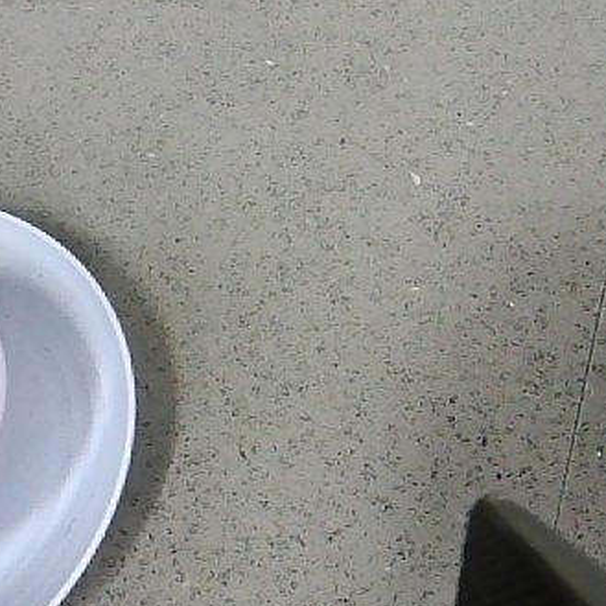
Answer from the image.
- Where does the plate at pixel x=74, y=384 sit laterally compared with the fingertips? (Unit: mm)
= left: 58
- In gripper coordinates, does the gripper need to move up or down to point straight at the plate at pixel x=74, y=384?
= down
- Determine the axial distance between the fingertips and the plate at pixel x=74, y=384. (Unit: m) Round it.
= 0.24
